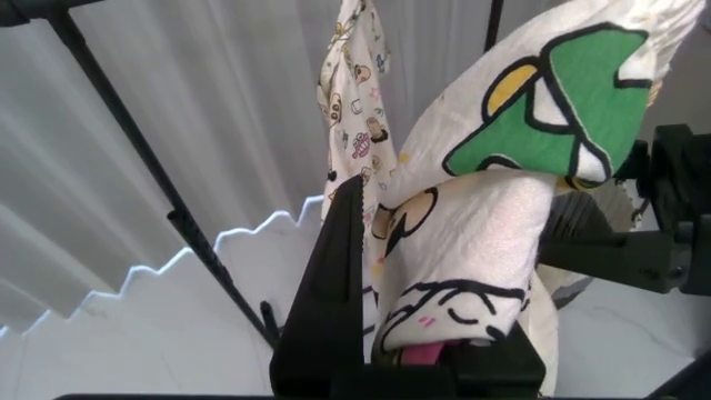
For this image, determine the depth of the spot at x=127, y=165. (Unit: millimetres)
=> Approximately 1164 millimetres.
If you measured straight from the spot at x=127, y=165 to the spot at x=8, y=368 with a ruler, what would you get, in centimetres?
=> The distance is about 83.8 centimetres.
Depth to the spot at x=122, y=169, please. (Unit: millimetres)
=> About 1166 millimetres from the camera.
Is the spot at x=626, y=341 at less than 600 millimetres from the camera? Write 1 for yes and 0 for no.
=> 0
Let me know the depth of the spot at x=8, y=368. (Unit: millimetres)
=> Around 1230 millimetres.
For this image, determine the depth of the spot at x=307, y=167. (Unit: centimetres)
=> Roughly 151.4 centimetres.
